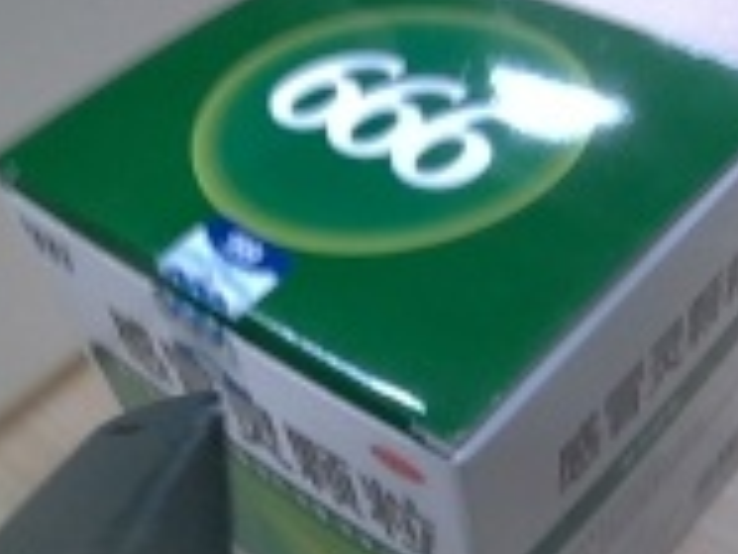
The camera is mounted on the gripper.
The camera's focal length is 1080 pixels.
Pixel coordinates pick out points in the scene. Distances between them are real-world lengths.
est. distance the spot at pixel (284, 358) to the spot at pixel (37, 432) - 4.5 in
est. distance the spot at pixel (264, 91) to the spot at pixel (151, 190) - 0.9 in
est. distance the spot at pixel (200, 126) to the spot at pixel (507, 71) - 1.7 in
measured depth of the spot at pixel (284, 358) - 4.8 in
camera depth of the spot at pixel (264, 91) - 6.2 in
